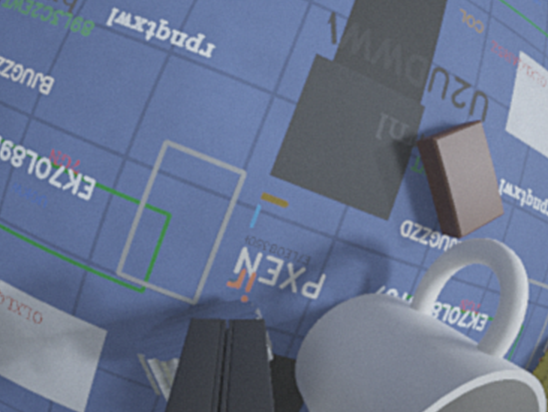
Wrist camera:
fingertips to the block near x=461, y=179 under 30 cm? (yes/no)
Yes.
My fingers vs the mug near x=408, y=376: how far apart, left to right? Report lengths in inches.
Probably 2.0 in right.
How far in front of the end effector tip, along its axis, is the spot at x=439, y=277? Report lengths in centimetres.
About 4.5 cm, forward only.
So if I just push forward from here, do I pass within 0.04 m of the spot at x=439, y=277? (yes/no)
No.
